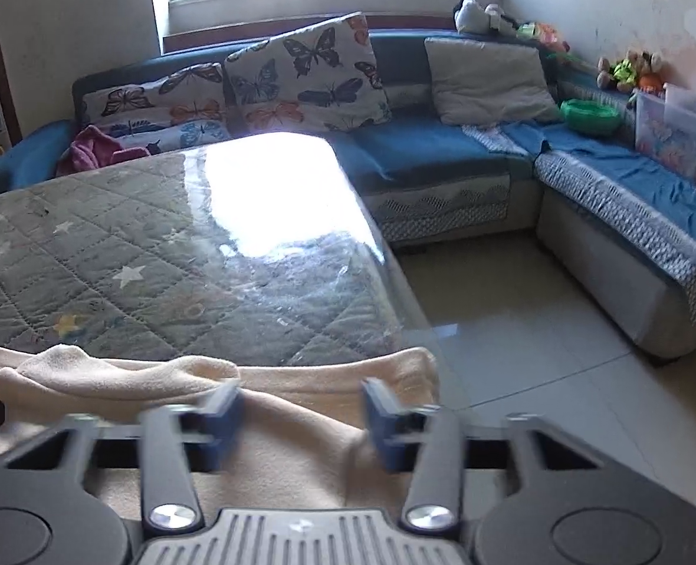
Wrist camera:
Measured in 3D, the distance from the surface at (532,470) to the surface at (50,50) is 217.9 centimeters.
Of the surface at (146,207) and the surface at (477,70), the camera is farther from the surface at (477,70).
In the comparison between the surface at (661,222) and the surface at (436,430), the closer to the camera is the surface at (436,430).
